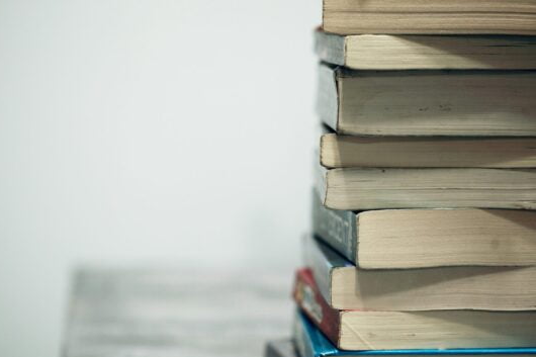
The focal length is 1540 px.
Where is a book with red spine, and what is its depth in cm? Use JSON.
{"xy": [316, 304], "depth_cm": 106.9}
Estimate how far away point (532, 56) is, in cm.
97.8
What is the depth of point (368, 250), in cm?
98.4
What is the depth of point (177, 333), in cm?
130.8
